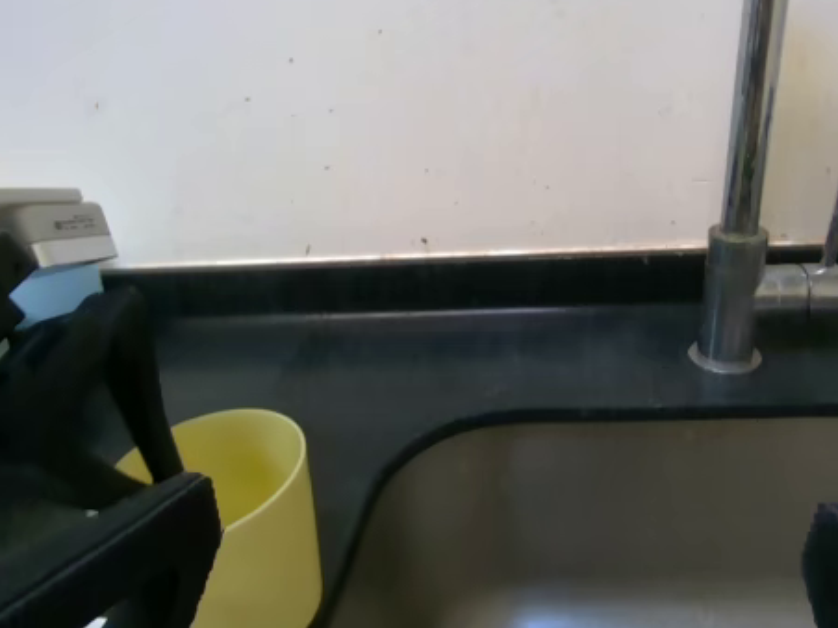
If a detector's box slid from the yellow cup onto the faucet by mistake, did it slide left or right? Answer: right
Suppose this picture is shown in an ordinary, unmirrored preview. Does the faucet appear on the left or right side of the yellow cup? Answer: right
